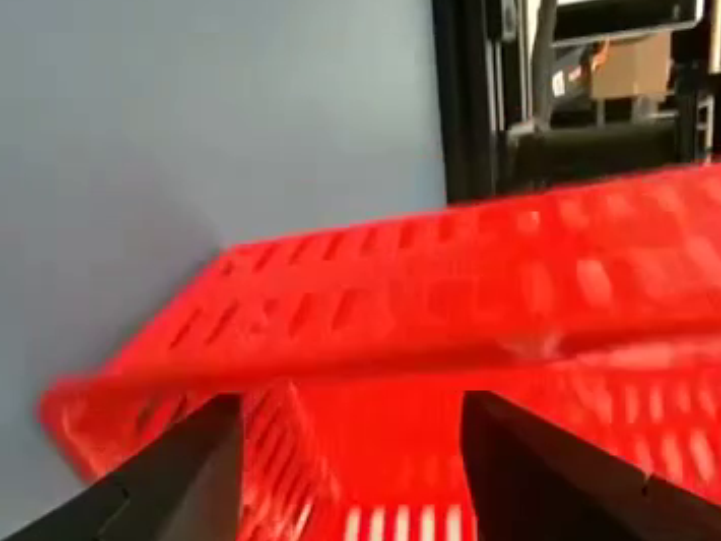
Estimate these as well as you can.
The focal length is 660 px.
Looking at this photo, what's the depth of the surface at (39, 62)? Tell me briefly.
The surface at (39, 62) sits about 0.09 m away.
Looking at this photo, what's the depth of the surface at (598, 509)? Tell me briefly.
The surface at (598, 509) sits about 0.07 m away.
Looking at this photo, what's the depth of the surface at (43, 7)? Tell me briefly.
The surface at (43, 7) sits about 0.09 m away.
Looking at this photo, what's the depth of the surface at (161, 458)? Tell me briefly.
The surface at (161, 458) sits about 0.08 m away.
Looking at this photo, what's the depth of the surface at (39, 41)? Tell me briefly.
The surface at (39, 41) sits about 0.09 m away.
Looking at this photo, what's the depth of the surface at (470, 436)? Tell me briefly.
The surface at (470, 436) sits about 0.10 m away.
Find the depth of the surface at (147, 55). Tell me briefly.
The depth is 0.11 m.
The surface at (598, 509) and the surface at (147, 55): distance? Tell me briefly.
That's roughly 0.10 m.
